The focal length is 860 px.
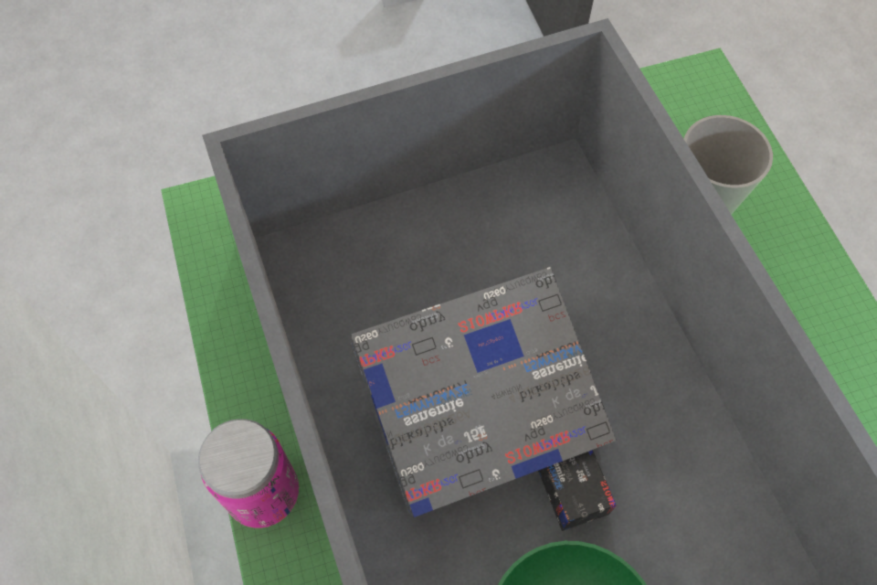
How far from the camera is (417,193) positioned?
933 mm

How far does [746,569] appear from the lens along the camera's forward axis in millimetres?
755

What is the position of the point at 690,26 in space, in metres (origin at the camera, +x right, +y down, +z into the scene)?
(0.631, -0.668, 2.146)

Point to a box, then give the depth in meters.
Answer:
[480, 390], 0.747 meters

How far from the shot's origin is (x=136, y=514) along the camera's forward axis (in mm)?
1286

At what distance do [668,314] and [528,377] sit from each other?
0.199 metres

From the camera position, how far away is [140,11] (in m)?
2.156

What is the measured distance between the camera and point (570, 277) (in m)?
0.887

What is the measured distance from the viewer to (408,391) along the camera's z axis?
0.740 metres

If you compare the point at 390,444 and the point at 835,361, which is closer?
the point at 390,444

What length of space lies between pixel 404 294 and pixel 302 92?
1.292 meters

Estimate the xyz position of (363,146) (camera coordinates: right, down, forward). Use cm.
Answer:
(-7.4, -14.3, 83.8)

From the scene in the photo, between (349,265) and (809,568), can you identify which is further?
(349,265)

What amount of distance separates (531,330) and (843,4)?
1.875m

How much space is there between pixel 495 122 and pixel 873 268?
4.256ft

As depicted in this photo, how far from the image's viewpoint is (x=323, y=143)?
811 mm

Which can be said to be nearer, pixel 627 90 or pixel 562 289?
pixel 627 90

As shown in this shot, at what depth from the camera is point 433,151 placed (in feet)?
2.914
